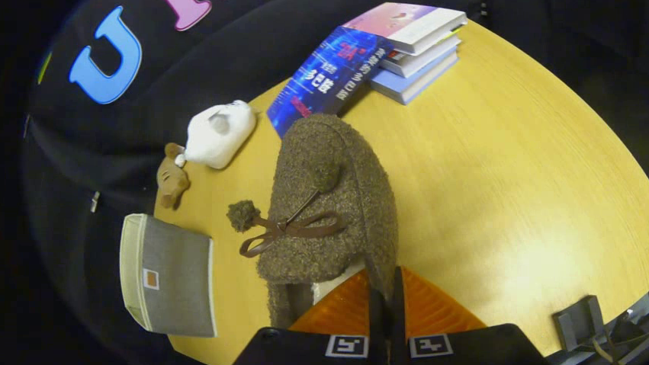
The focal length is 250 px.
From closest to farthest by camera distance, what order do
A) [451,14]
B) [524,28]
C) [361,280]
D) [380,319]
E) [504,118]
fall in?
[380,319]
[361,280]
[504,118]
[451,14]
[524,28]

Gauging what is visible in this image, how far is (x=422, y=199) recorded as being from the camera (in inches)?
11.68

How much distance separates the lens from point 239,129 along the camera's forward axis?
1.759 ft

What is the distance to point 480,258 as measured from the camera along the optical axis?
230 mm

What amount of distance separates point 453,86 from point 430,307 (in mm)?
392

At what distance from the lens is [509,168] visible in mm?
244

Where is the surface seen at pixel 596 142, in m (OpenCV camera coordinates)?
(0.345, -0.056, 0.173)

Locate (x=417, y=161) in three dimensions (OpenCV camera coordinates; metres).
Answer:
(0.126, -0.033, 0.323)

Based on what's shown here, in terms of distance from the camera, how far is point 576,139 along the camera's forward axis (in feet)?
0.64

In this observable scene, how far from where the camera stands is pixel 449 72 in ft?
1.18

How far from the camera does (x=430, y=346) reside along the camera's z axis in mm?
58

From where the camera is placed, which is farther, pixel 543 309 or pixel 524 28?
pixel 524 28

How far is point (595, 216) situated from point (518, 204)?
0.11m

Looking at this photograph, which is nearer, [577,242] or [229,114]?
[577,242]

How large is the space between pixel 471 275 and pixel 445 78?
363 mm

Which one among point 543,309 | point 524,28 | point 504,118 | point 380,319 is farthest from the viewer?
point 524,28

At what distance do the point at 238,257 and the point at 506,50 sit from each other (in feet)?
2.22

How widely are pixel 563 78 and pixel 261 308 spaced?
1.01 m

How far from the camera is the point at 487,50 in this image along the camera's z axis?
1.095ft

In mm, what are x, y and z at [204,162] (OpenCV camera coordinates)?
(-290, -48, 545)

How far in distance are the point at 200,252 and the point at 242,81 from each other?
54.0 cm

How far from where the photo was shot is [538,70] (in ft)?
0.85

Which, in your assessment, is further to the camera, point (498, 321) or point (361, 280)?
point (498, 321)
